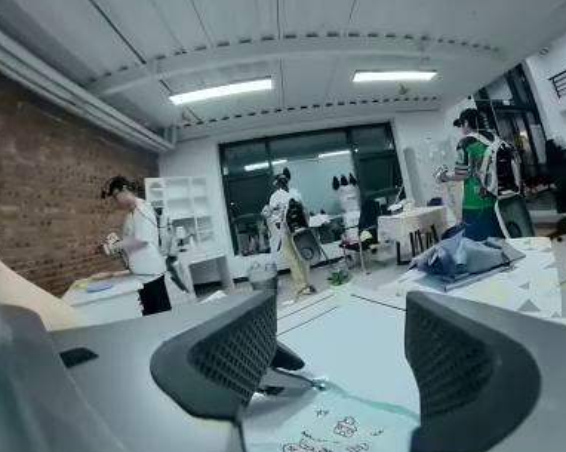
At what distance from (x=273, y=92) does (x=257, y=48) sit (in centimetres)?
117.8

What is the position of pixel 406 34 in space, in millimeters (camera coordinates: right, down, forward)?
(1323, -2198, 1709)

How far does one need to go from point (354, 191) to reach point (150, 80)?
3312 mm

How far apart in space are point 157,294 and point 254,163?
2890 mm

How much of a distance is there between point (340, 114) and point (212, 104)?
2.23 m

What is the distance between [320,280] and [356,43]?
3088mm

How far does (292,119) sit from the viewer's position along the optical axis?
3.74 metres

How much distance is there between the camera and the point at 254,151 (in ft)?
13.46

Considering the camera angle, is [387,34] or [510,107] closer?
[387,34]

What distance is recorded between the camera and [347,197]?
143.37 inches

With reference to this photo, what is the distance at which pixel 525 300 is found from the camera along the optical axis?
434 millimetres

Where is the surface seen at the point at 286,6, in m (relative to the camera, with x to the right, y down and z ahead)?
(-0.094, -1.917, 1.444)

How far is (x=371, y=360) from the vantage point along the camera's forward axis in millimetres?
362

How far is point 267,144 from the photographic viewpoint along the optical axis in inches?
160.18

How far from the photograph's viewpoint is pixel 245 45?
191.0 centimetres

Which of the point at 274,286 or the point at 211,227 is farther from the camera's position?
the point at 211,227

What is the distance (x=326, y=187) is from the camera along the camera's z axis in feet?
13.33

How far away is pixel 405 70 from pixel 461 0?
1.05 metres

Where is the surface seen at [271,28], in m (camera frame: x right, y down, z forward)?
(-0.226, -1.908, 1.730)

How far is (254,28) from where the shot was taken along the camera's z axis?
5.645 ft

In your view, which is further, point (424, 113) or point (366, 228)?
point (424, 113)

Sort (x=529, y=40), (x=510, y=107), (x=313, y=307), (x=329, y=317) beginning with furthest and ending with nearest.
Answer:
(x=510, y=107), (x=529, y=40), (x=313, y=307), (x=329, y=317)

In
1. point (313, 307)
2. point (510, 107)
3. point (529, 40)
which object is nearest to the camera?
point (313, 307)
